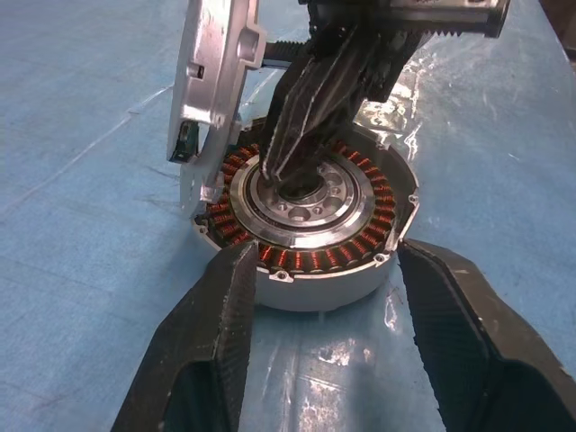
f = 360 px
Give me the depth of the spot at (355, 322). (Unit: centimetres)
Around 13.2 centimetres.
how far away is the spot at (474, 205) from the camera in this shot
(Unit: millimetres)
About 176 millimetres.
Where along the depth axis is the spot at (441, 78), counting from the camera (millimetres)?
About 274 millimetres.
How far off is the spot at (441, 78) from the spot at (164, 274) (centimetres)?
roughly 25.1 centimetres
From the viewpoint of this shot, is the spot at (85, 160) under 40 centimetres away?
Yes.
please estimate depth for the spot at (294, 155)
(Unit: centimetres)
Roughly 12.8 centimetres.
